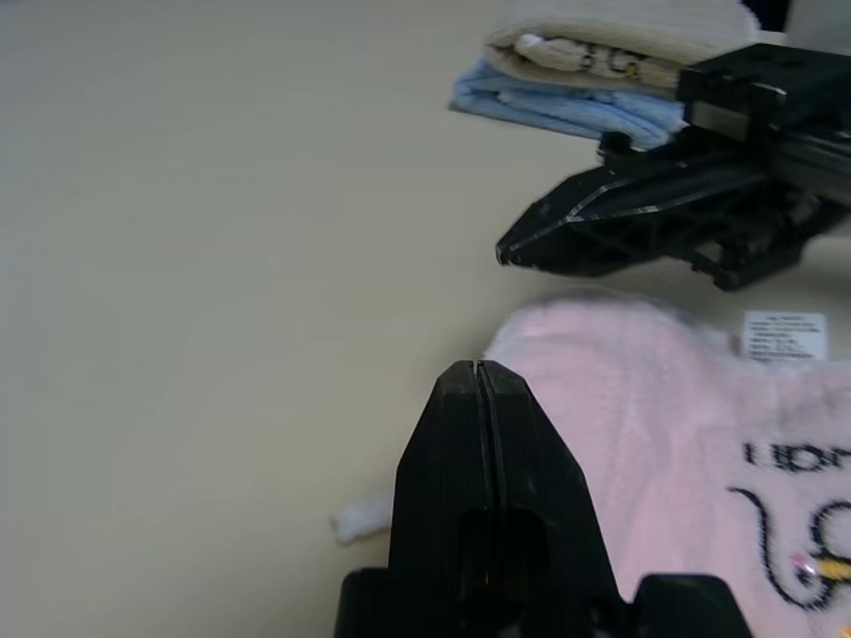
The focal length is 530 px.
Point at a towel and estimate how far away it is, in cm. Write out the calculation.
Pixel: (486, 92)
Edge pixels: (562, 132), (571, 88)
Apparent size = √((571 - 562)² + (132 - 88)²) = 45 px
Real size ≈ 3.2 cm
Distance from the camera = focal length × real size / apparent size = 530 × 3.2 / 45 = 37.7 cm
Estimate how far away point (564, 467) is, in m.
0.084
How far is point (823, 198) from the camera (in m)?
0.162
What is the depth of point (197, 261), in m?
0.292
